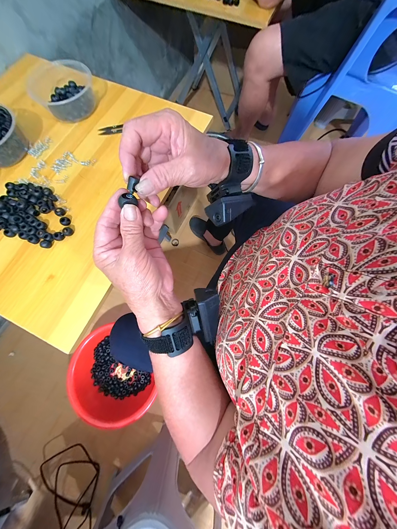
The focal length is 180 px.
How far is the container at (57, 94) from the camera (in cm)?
41.0
